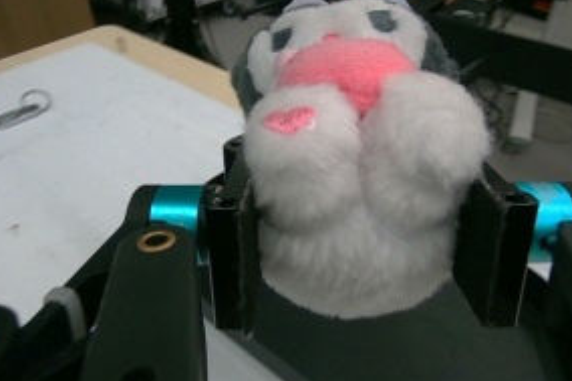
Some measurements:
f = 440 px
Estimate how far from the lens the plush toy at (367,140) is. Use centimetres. About 7.6 cm.
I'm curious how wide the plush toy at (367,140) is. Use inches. About 1.7 in.
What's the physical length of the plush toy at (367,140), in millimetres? 69 mm, roughly.
